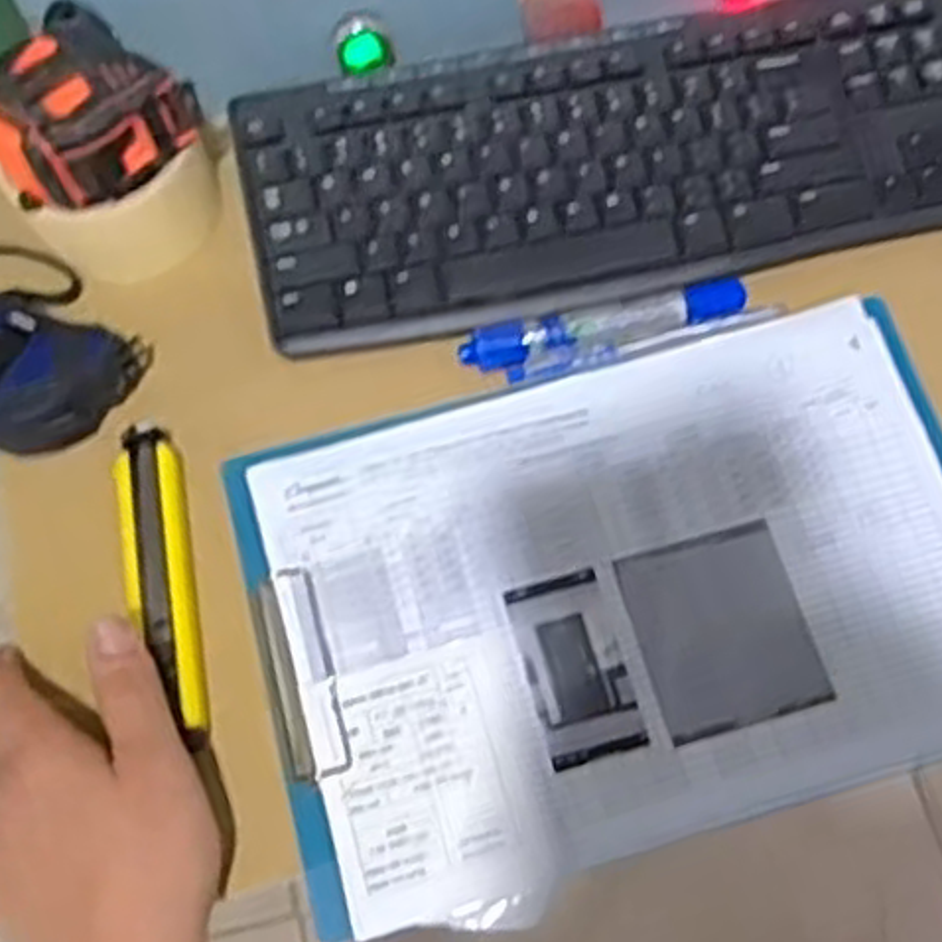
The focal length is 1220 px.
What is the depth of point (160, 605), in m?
0.514
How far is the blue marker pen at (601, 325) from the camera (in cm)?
56.7
